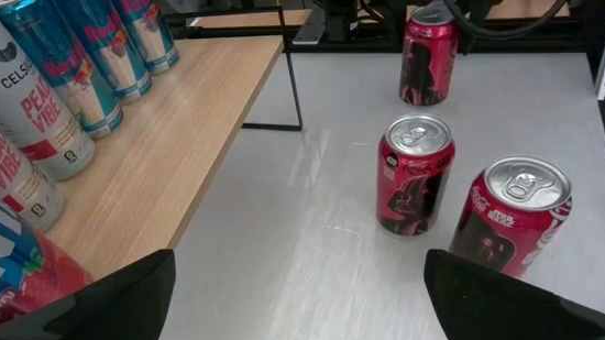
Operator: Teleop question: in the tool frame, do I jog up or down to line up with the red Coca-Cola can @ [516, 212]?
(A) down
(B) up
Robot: A
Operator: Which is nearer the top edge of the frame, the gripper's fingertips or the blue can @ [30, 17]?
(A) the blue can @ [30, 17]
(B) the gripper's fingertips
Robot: A
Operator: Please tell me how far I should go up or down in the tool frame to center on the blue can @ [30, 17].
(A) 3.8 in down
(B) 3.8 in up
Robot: B
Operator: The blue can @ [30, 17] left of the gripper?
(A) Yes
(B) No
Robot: A
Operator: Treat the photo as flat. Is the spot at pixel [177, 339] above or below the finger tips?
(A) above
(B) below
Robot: B
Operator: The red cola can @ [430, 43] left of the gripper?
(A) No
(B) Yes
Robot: A
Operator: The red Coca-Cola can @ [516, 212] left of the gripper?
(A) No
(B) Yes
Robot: A
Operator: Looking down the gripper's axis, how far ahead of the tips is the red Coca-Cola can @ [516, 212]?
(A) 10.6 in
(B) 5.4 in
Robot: B
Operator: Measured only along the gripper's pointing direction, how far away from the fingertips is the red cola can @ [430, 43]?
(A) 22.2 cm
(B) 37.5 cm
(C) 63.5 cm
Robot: B
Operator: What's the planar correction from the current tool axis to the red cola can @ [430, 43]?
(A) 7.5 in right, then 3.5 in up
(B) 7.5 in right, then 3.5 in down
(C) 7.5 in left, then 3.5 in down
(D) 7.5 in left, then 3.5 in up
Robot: A
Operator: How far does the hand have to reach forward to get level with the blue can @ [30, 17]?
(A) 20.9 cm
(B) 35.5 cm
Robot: A
